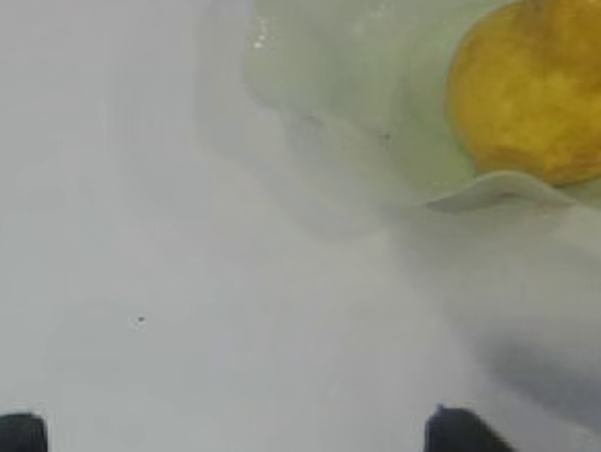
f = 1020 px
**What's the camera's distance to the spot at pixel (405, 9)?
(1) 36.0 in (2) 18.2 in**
(2) 18.2 in

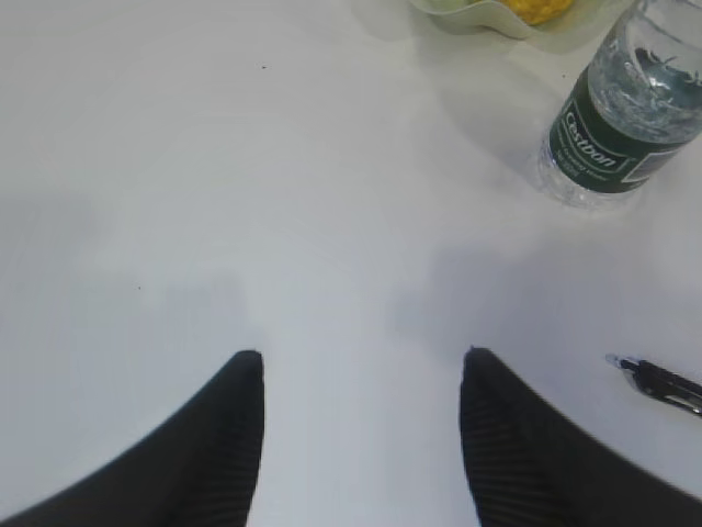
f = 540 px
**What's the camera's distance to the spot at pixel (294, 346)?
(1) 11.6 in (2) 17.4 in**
(1) 11.6 in

